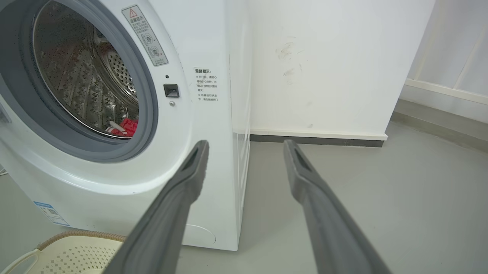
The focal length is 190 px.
[INFO] the printed notice at (x=207, y=81) width across: 1.3 inches
[INFO] depth to the washing machine at (x=151, y=45): 10.8 inches
[INFO] the printed notice at (x=207, y=81) end-to-end length: 2.0 inches
[INFO] direct distance the printed notice at (x=207, y=81)–the washing machine at (x=151, y=45): 3.9 inches
